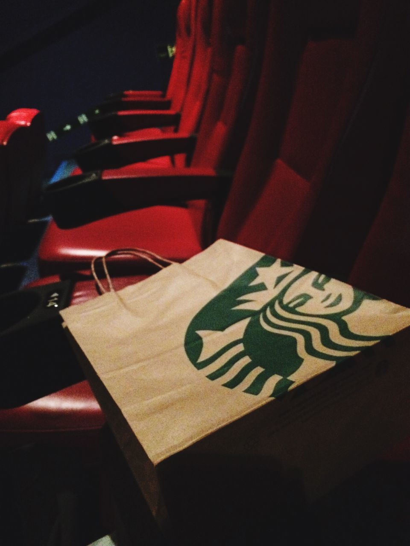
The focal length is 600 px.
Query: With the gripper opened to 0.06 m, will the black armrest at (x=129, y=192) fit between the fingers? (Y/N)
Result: N.
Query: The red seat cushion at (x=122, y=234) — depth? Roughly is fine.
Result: 1.6 m or so.
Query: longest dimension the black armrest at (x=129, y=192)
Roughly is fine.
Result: It's 0.4 m long.
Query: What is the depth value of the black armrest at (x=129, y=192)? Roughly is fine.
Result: Around 1.4 m.
